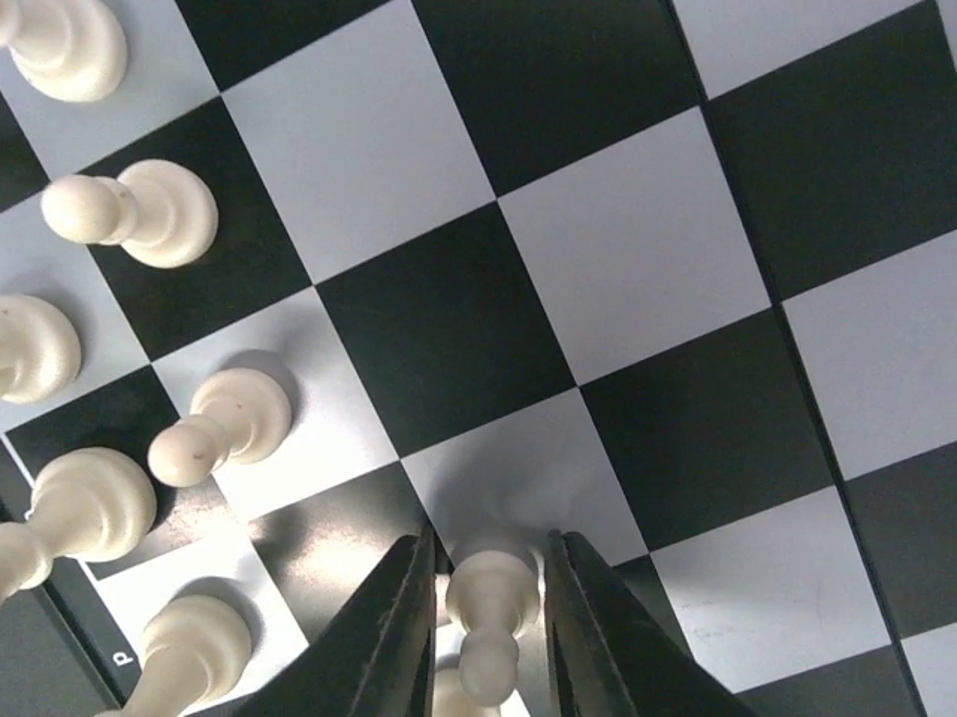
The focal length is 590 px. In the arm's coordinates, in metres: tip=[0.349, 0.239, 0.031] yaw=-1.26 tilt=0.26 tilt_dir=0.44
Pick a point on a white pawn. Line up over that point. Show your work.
White pawn: pixel (491, 601)
Where the gripper would land: (489, 563)
Gap right in the image ≈ 0.001 m
Gap up in the image ≈ -0.003 m
Image right, in the arm's axes = (cos(yaw), sin(yaw)) = (cos(-1.26), sin(-1.26)) = (0.306, -0.952)
Image up, in the arm's axes = (-sin(yaw), cos(yaw)) = (0.952, 0.306)
Move = gap right · image right + gap up · image up = 0.001 · (0.306, -0.952) + (-0.003) · (0.952, 0.306) = (-0.003, -0.002) m
New position = tip + move = (0.349, 0.239) + (-0.003, -0.002) = (0.346, 0.237) m
Length of the move = √((-0.003)² + (-0.002)²) = 0.004 m
Lined up to begin with (within 0.02 m)? 0.004 < 0.02, so yes
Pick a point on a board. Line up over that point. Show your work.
Board: pixel (447, 327)
Where the gripper would land: (489, 563)
Gap right in the image ≈ -0.005 m
Gap up in the image ≈ 0.039 m
Image right, in the arm's axes = (cos(yaw), sin(yaw)) = (cos(-1.26), sin(-1.26)) = (0.306, -0.952)
Image up, in the arm's axes = (-sin(yaw), cos(yaw)) = (0.952, 0.306)
Move = gap right · image right + gap up · image up = -0.005 · (0.306, -0.952) + 0.039 · (0.952, 0.306) = (0.036, 0.017) m
New position = tip + move = (0.349, 0.239) + (0.036, 0.017) = (0.385, 0.256) m
Length of the move = √(0.036² + 0.017²) = 0.040 m
Lined up to begin with (within 0.02 m)? 0.040 ≥ 0.02, so no
